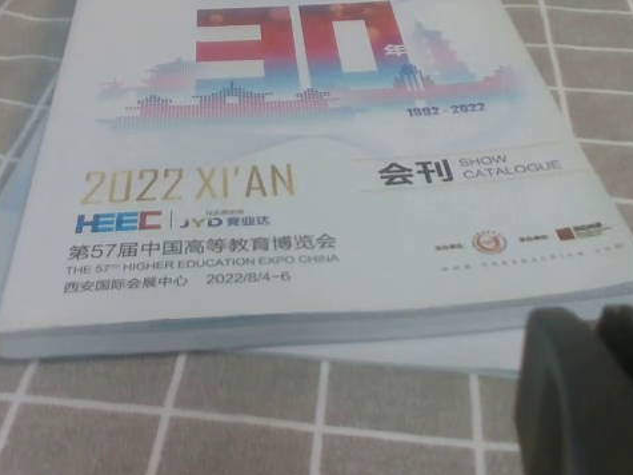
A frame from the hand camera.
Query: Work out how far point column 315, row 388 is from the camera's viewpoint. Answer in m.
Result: The camera is 0.253m from point column 315, row 388.
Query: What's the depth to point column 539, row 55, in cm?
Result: It's roughly 39.0cm from the lens.
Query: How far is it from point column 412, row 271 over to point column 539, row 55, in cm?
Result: Approximately 17.3cm.
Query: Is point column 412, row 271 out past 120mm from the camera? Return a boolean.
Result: True
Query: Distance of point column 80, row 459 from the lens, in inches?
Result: 9.3in, roughly.
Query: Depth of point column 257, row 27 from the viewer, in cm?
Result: Roughly 37.9cm.
